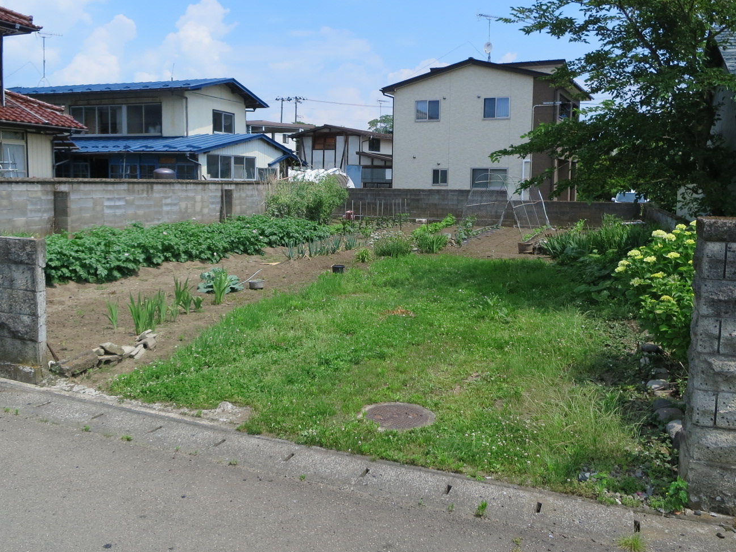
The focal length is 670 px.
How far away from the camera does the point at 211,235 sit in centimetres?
1356

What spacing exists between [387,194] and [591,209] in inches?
265

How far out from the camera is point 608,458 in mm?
4480

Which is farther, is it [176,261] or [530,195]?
[530,195]

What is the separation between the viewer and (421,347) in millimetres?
6955

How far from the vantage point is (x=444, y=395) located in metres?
5.68

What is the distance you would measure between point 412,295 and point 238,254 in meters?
5.55

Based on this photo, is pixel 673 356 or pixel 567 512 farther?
pixel 673 356

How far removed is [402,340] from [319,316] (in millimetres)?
1324

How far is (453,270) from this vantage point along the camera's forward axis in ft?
36.8

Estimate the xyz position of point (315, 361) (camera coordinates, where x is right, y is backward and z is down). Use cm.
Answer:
(-50, -646, 81)

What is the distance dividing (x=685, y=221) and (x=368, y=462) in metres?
9.05

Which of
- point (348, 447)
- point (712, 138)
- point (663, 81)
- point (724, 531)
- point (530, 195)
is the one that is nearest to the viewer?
point (724, 531)

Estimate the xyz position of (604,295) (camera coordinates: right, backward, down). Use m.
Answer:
(2.96, -8.45, 0.24)

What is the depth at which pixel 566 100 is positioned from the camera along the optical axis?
28.0 m

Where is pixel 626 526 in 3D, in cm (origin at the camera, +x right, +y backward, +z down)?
(145, -383, 140)

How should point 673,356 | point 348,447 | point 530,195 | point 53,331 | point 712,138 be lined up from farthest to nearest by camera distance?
point 530,195
point 712,138
point 53,331
point 673,356
point 348,447

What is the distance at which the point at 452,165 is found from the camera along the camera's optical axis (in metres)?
29.4

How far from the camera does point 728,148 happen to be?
10780 millimetres

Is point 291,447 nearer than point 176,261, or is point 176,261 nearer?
point 291,447

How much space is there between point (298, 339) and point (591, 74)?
6654mm

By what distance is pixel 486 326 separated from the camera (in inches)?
301

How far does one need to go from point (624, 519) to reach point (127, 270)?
8.80 m
